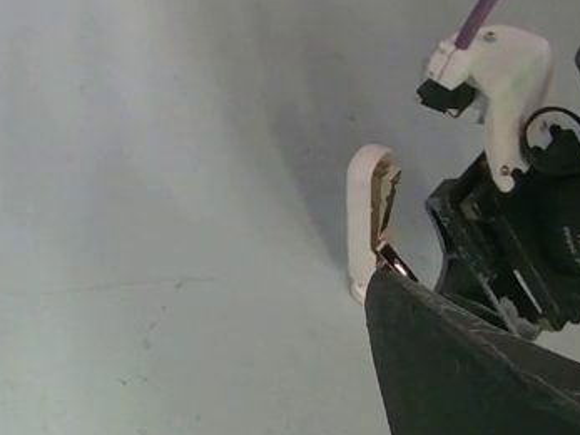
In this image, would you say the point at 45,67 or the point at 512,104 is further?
the point at 45,67

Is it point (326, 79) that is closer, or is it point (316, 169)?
point (316, 169)

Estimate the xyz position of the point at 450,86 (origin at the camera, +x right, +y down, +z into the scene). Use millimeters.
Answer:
(75, -63, 362)

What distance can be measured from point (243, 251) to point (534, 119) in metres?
0.208

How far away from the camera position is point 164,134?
0.532 m

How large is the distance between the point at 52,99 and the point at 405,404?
456mm

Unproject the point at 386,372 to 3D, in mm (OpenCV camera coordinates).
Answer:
(17, 29, 140)

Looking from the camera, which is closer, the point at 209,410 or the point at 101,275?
the point at 209,410

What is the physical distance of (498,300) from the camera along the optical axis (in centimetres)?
39.1

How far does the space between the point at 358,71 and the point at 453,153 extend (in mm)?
105

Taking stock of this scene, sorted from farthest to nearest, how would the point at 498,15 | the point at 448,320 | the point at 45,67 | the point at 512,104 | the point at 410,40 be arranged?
the point at 498,15, the point at 410,40, the point at 45,67, the point at 512,104, the point at 448,320

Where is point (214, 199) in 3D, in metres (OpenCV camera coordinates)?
(-0.055, -0.013, 0.512)

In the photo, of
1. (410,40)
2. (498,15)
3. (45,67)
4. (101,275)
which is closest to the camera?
(101,275)

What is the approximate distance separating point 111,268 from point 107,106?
141 millimetres

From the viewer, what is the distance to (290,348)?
0.464m

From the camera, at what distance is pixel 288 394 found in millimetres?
447

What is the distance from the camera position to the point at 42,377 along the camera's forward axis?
0.408 meters

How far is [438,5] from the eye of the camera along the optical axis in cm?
70.7

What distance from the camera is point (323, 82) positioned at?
60.7 centimetres

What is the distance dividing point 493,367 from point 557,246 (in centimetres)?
28.1

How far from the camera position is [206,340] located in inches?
17.73

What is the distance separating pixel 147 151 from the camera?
52.0cm

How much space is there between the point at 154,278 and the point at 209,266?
39 mm
